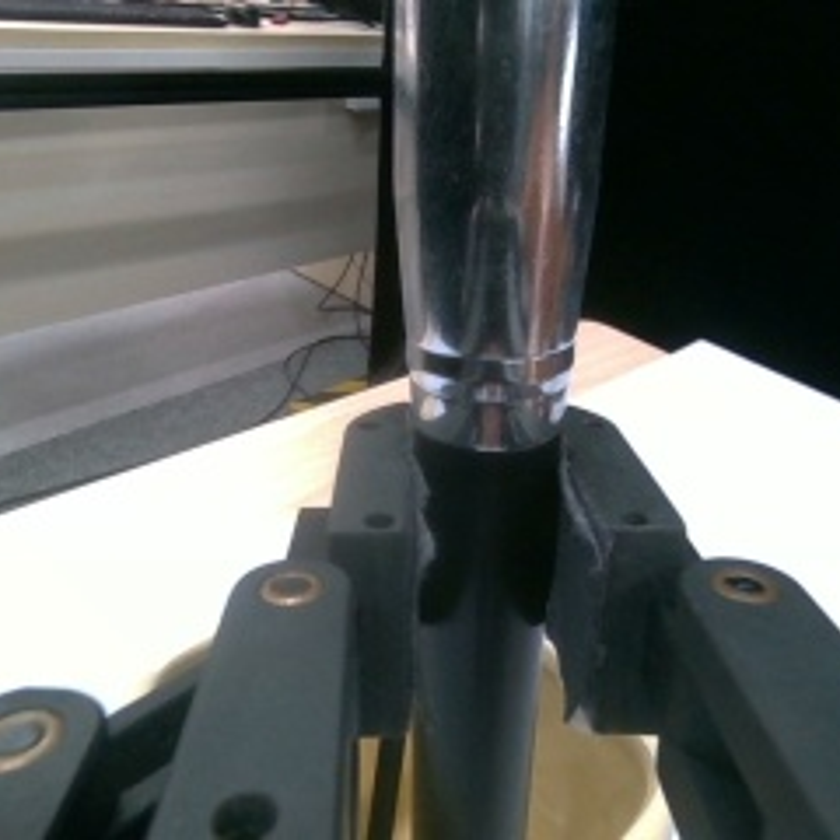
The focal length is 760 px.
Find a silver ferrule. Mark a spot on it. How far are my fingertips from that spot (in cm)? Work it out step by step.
Where the fingertips would meet: at (468, 470), depth ≈ 11.4 cm
Silver ferrule: at (498, 61), depth ≈ 6.9 cm
Forward = object depth − fingertip depth = 6.9 − 11.4 = -4.5 cm
Right of the fingertips ≈ -0.1 cm
Down from the fingertips ≈ -4.0 cm
Total distance = √(forward² + right² + down²) = √((-4.5)² + (-0.1)² + (-4.0)²) = 6.0 cm
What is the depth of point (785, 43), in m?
0.88
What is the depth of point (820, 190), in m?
0.90
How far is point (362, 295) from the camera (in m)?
2.07
